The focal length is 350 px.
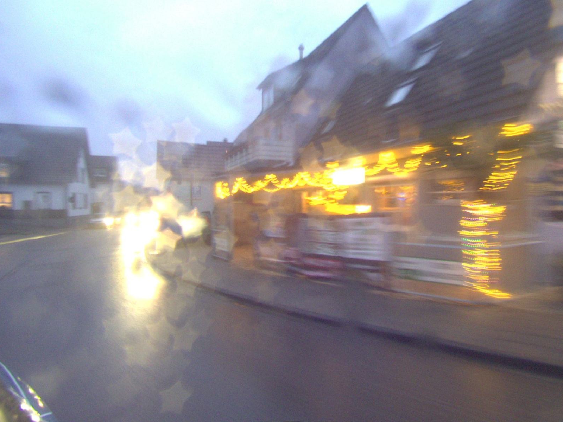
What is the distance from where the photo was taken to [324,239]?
23.6 feet

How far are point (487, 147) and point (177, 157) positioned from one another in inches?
747

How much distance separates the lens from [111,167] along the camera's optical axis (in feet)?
203

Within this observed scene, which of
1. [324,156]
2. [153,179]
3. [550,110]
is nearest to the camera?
[550,110]

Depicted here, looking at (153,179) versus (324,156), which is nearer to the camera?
(324,156)

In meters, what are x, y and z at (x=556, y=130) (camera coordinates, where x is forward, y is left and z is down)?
(4.98, -4.03, -1.14)

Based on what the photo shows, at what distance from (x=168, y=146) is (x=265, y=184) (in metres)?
10.2

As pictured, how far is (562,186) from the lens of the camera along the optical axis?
5.73 metres

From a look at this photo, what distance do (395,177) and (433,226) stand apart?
1605mm

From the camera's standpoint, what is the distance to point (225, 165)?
2225 centimetres

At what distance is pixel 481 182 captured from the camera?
6.03 meters

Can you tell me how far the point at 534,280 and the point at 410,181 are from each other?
11.2ft

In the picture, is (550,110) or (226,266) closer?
(550,110)

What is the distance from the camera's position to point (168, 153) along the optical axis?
71.4 ft

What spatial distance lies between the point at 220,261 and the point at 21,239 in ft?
62.3

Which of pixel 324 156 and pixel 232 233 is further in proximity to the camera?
pixel 324 156

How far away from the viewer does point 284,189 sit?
49.4 ft

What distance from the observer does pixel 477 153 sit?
17.9ft

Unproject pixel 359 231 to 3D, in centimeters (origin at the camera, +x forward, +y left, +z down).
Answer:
(662, -148, 39)

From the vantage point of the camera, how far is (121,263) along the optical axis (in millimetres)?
12195

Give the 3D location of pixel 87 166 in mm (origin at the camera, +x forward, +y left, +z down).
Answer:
(41352, 22288, -4999)

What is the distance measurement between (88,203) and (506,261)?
44.4m

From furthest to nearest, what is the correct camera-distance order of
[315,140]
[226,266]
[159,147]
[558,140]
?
[159,147] → [315,140] → [226,266] → [558,140]
